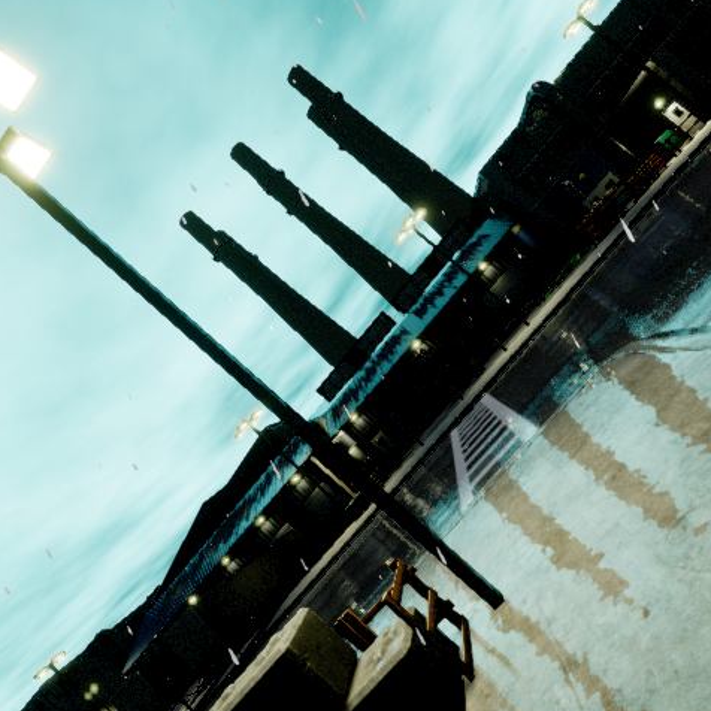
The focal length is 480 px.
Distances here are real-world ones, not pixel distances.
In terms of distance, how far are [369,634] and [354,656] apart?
39cm

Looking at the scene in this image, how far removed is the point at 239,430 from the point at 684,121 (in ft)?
109

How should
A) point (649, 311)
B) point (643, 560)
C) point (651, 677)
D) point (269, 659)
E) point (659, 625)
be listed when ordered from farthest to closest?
point (649, 311) → point (269, 659) → point (643, 560) → point (659, 625) → point (651, 677)

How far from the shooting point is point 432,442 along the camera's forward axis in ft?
86.9

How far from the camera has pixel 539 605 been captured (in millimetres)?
4976

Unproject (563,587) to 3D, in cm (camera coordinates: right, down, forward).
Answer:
(224, 251, 485)

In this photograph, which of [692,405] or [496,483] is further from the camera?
[496,483]

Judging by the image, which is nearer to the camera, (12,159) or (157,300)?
(157,300)

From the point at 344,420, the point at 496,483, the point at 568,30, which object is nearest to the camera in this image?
the point at 496,483

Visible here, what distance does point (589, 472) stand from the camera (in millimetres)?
6431

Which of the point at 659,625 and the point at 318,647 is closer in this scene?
the point at 659,625

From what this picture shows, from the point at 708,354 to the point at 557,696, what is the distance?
4.70m

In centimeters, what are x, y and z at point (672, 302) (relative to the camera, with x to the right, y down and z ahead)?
(668, -107, 981)

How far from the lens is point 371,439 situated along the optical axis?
46.2 metres

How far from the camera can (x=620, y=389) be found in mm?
7819

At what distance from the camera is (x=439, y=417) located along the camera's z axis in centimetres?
3697

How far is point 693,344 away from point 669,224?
482 inches

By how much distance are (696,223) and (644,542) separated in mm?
12480

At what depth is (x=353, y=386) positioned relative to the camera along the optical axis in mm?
45264

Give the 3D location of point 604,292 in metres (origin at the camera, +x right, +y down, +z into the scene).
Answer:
(9.26, -2.27, 17.50)

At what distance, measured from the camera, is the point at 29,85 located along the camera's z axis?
747 centimetres

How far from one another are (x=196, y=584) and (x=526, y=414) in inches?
1310

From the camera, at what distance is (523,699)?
4056 millimetres
